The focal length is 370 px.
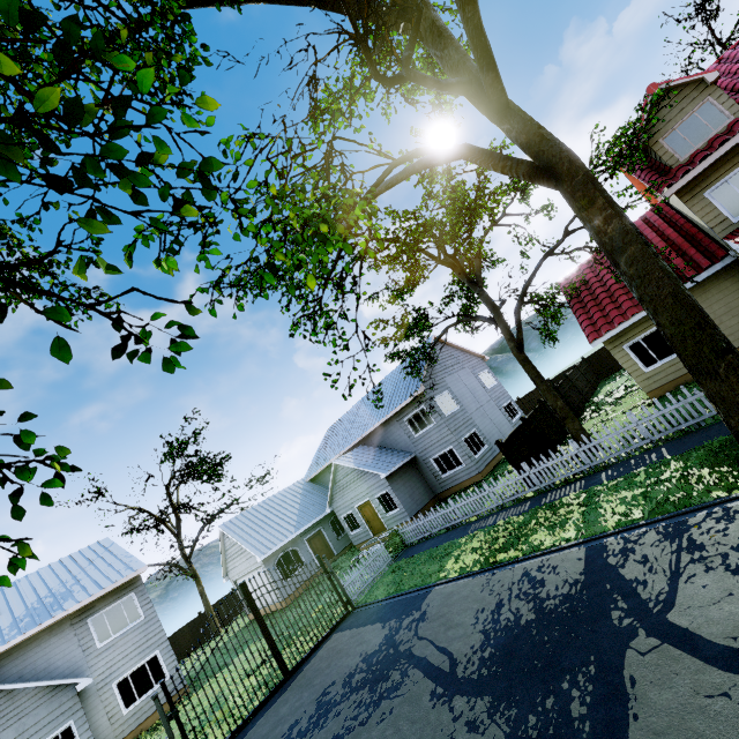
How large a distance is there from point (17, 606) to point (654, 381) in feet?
100

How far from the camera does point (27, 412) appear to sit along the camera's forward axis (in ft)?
7.84

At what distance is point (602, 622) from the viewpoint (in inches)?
247

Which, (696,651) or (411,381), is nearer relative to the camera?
(696,651)

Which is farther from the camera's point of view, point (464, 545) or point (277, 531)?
point (277, 531)

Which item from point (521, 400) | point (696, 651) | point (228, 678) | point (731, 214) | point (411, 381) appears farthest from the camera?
point (521, 400)

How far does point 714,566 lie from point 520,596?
3934mm

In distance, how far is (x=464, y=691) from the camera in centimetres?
681

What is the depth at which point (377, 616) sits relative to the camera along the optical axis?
42.5 ft

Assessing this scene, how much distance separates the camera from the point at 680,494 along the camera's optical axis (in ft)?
26.9

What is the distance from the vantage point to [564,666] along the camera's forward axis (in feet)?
19.4

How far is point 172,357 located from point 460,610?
407 inches

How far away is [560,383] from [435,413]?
307 inches

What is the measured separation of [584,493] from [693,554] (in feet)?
16.4

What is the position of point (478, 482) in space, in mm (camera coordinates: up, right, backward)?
(-6694, 6488, -21969)

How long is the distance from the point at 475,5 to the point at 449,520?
17.0 m

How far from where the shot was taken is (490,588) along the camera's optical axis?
978 cm

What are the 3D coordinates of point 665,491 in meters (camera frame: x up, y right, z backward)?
(-2.84, 6.90, -8.61)

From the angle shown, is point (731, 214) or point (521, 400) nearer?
point (731, 214)

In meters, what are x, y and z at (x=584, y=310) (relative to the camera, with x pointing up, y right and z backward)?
(2.74, 9.92, -17.02)

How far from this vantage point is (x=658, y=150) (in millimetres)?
13078

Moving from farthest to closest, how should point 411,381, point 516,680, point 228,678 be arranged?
point 411,381 → point 228,678 → point 516,680

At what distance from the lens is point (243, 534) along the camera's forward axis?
987 inches
